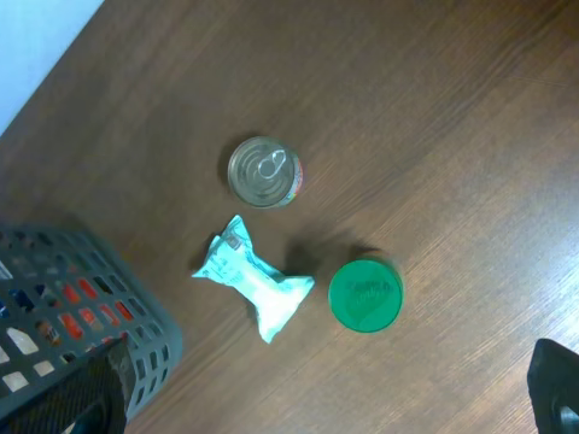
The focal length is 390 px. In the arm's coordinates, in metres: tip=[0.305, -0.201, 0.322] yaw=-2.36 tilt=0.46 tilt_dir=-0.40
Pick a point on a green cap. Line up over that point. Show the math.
Green cap: pixel (367, 285)
Going straight down, the gripper lands at: (392, 247)
Offset right in the image ~ -0.018 m
Offset up in the image ~ -0.026 m
Image right, in the arm's axes = (cos(yaw), sin(yaw)) = (cos(-2.36), sin(-2.36)) = (-0.710, -0.704)
Image up, in the arm's axes = (-sin(yaw), cos(yaw)) = (0.704, -0.710)
Move = offset right * image right + offset up * image up = -0.018 * (-0.710, -0.704) + (-0.026) * (0.704, -0.710) = (-0.006, 0.031) m
New position = tip + move = (0.305, -0.201) + (-0.006, 0.031) = (0.299, -0.170) m
Length of the move = sqrt((-0.006)**2 + 0.031**2) = 0.032 m
Lined up before moving (within 0.02 m)? 0.032 >= 0.02, so no
